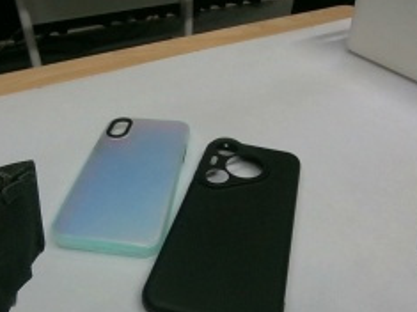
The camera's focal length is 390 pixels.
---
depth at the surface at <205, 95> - 16 inches
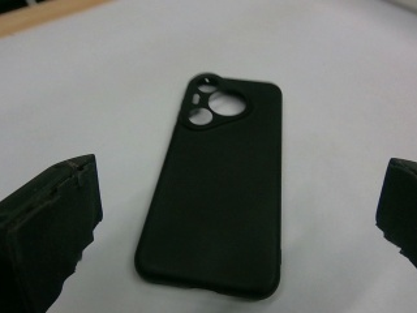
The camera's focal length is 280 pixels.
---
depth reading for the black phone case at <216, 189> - 7 inches
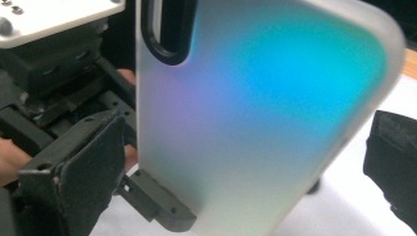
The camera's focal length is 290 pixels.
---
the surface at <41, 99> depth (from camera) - 7 inches
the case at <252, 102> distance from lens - 4 inches
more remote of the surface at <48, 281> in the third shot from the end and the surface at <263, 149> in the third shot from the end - the surface at <263, 149> in the third shot from the end
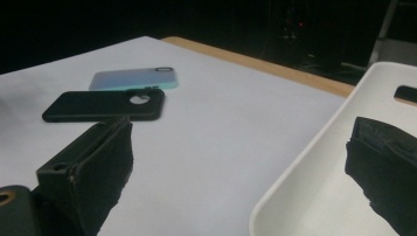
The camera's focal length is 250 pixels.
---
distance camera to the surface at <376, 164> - 3 inches
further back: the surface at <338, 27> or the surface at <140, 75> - the surface at <338, 27>
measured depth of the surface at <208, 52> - 25 inches
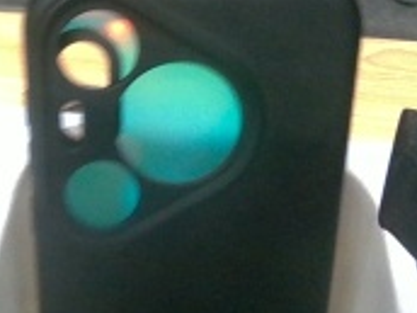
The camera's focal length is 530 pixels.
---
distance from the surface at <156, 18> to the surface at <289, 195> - 2 inches
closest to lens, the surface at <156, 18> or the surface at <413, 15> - the surface at <156, 18>
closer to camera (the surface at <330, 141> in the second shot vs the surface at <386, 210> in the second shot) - the surface at <386, 210> in the second shot
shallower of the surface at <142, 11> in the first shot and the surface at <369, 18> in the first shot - the surface at <369, 18> in the first shot
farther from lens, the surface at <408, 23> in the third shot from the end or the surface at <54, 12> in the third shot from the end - the surface at <408, 23> in the third shot from the end
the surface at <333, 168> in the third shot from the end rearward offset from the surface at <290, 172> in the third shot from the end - 8 inches
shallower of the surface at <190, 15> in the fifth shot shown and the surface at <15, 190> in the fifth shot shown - the surface at <190, 15> in the fifth shot shown
